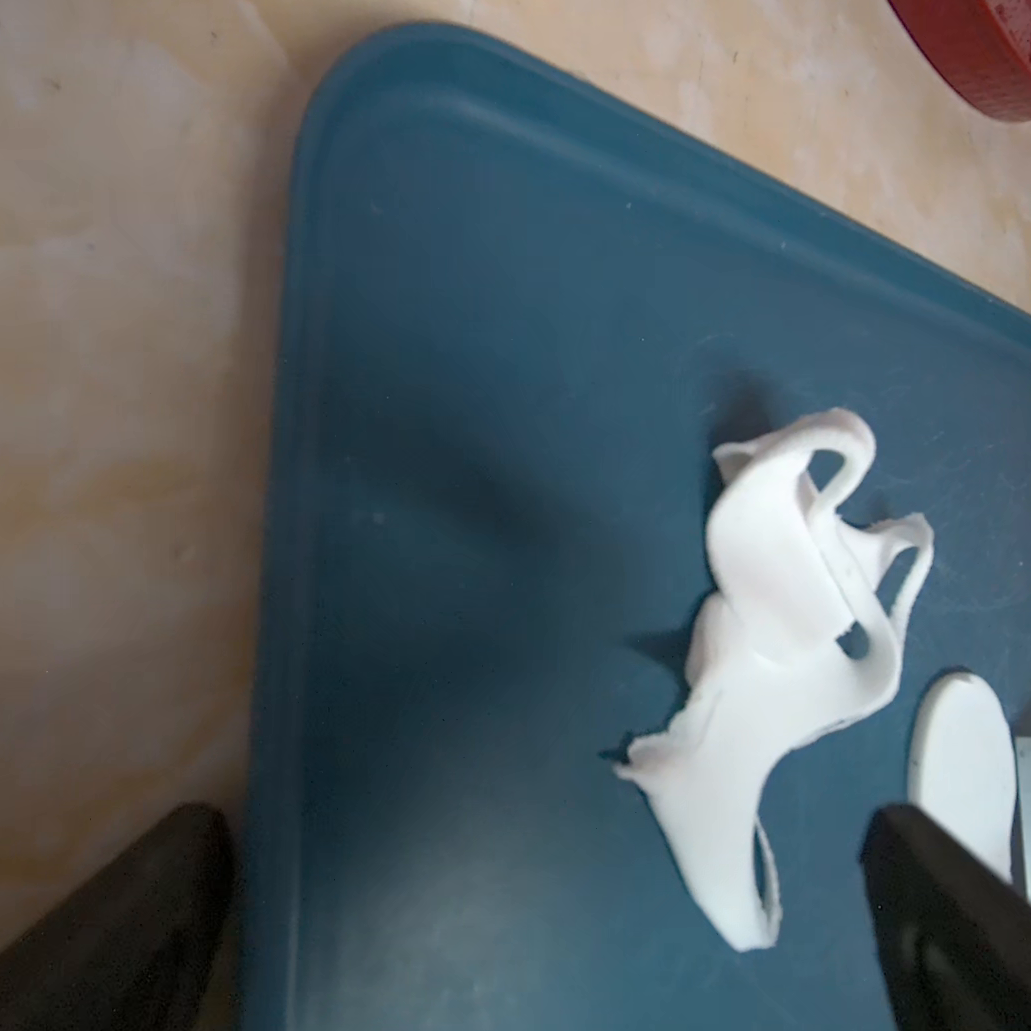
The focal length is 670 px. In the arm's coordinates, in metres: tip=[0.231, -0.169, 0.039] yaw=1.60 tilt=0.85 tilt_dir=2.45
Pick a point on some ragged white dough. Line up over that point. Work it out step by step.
Ragged white dough: at (777, 682)
Where the gripper would land: (452, 797)
Error right in the picture ≈ 0.081 m
Error up in the picture ≈ 0.011 m
Picture right, in the arm's axes = (cos(yaw), sin(yaw)) = (cos(1.60), sin(1.60)) = (-0.029, 1.000)
Picture up, in the arm's axes = (-sin(yaw), cos(yaw)) = (-1.000, -0.029)
Move = error right × picture right + error up × picture up = 0.081 × (-0.029, 1.000) + 0.011 × (-1.000, -0.029) = (-0.013, 0.081) m
New position = tip + move = (0.231, -0.169) + (-0.013, 0.081) = (0.218, -0.088) m
Length of the move = √((-0.013)² + 0.081²) = 0.082 m
Lined up already (within 0.02 m)? 0.082 ≥ 0.02, so no
